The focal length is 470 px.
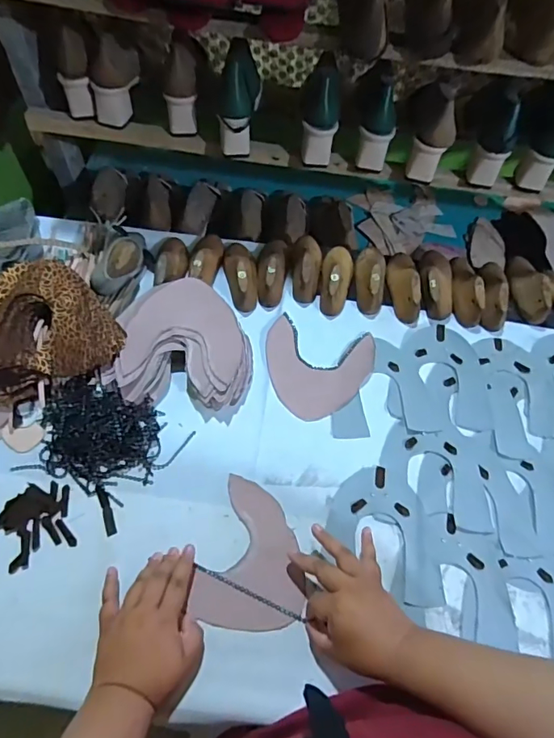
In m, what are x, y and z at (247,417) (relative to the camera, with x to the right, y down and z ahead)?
(-0.042, 0.070, 0.677)

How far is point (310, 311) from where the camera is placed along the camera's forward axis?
2.550 feet

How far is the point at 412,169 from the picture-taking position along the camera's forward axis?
77.9cm

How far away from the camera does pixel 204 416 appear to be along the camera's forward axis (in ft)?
2.212

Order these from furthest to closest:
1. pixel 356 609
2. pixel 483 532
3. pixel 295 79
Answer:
pixel 295 79, pixel 483 532, pixel 356 609

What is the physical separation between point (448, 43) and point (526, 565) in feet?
2.203

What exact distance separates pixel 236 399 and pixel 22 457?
11.45 inches

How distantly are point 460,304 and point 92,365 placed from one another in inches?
22.45

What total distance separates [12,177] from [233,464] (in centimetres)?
95.4

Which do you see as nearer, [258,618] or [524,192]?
[258,618]

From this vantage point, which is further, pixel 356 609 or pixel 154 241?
pixel 154 241

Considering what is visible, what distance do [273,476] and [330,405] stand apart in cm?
13.5

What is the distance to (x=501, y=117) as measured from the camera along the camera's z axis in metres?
0.735

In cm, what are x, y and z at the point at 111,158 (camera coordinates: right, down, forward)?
(-38.6, -48.9, 110.4)

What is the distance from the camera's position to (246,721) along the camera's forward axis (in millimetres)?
502

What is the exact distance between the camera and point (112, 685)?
460 millimetres

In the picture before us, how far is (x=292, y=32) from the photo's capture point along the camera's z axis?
2.058ft

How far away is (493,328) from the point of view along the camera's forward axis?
30.36 inches

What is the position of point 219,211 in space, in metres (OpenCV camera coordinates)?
(-0.124, -0.337, 1.017)

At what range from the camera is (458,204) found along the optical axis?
113.4cm

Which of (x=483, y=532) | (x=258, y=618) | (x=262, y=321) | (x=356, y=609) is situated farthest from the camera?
(x=262, y=321)

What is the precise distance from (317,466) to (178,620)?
252mm

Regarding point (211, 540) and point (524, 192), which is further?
point (524, 192)
